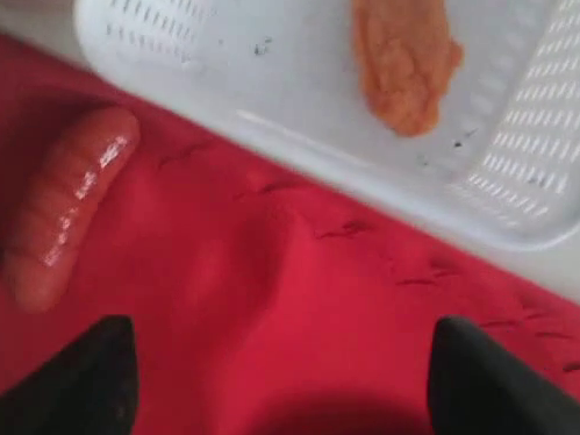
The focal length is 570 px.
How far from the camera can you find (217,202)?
0.236 m

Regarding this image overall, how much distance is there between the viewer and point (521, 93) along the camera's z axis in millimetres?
223

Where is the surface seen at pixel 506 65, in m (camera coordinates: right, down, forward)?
(0.085, -0.060, 0.226)

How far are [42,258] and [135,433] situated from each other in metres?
0.091

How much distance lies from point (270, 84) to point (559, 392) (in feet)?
0.572

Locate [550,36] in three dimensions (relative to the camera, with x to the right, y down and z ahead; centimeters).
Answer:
(9.9, -6.9, 21.9)

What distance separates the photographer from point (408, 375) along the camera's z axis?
9.37 inches

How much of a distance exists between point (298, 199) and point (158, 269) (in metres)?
0.069

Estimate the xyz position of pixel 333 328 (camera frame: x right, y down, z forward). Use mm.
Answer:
(18, 46, 239)

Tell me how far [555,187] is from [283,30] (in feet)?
0.407

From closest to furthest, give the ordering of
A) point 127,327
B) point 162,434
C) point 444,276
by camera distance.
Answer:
1. point 127,327
2. point 444,276
3. point 162,434

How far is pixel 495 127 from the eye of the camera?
0.229 meters

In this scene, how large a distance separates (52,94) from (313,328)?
0.146 meters

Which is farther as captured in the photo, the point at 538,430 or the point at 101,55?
the point at 101,55

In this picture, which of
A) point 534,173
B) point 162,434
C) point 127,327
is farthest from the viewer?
point 162,434

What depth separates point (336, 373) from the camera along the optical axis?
244 millimetres

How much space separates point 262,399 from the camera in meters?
0.250

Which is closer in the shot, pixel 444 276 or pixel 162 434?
pixel 444 276

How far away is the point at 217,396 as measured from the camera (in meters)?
0.252

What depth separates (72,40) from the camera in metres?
0.239

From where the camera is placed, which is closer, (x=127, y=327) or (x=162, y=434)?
(x=127, y=327)

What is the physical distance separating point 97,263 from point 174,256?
3.6 cm

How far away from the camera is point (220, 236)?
23.9cm
